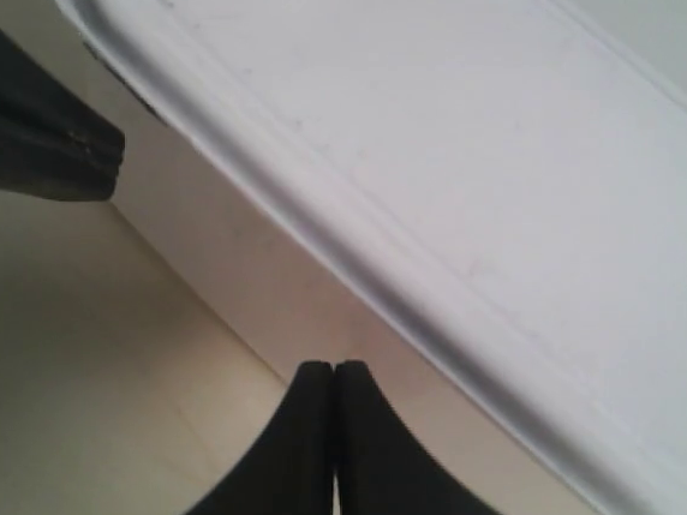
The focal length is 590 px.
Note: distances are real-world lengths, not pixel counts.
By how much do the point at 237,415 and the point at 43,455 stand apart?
4.7cm

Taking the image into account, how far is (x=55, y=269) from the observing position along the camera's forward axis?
16.0 centimetres

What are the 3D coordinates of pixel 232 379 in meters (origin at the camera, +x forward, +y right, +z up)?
(0.164, -0.031, -0.034)

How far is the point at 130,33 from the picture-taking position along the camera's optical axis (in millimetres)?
93

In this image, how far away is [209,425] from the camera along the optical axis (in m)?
0.155

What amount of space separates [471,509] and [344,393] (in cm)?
3.5

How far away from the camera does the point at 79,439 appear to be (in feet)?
0.462

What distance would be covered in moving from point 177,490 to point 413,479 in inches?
3.44

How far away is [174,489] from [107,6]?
10.8cm

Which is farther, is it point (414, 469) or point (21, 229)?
point (21, 229)

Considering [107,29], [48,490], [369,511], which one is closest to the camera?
[369,511]

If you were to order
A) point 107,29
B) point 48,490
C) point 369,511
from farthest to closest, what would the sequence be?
point 48,490
point 107,29
point 369,511

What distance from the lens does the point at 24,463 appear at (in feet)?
0.439

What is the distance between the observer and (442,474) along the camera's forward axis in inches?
3.12

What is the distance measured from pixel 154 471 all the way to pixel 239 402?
0.028 metres

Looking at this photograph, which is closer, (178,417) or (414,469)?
(414,469)

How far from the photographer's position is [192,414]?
6.09 inches

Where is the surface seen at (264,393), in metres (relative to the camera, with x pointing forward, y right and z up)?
(0.167, -0.022, -0.038)

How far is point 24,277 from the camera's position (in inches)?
6.09

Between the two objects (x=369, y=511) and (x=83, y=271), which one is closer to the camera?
(x=369, y=511)

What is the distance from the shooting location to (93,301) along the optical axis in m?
0.159

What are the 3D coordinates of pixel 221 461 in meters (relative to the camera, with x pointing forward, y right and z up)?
(0.152, -0.031, -0.052)

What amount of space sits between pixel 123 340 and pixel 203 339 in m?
0.021
